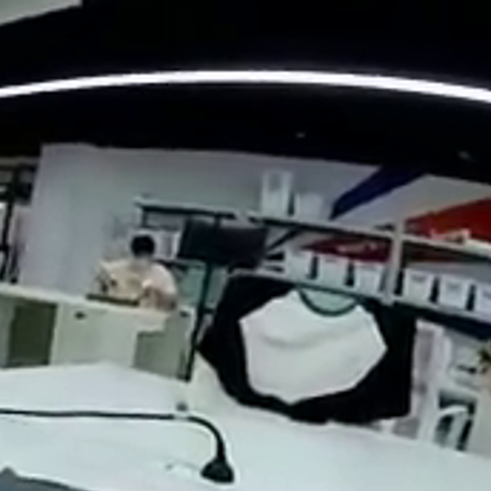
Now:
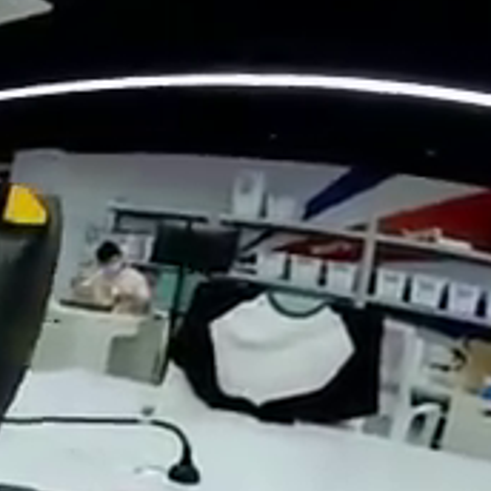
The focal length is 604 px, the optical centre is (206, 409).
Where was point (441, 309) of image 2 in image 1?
[468, 311]
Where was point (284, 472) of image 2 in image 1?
[319, 472]
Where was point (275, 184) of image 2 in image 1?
[303, 182]
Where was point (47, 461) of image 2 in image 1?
[77, 456]
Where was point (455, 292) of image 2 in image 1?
[481, 294]
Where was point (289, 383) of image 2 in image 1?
[320, 383]
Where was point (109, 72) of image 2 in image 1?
[138, 68]
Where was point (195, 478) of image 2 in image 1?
[229, 476]
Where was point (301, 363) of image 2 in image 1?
[331, 362]
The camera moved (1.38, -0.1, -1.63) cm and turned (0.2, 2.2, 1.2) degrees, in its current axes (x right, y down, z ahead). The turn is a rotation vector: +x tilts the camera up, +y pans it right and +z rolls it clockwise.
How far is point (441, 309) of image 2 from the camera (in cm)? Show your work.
In image 1: (468, 311)
Lens distortion: too large to triangulate
Depth ~ 480.3 cm
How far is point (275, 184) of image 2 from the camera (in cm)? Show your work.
In image 1: (303, 182)
Lens distortion: too large to triangulate
Depth ~ 550.6 cm
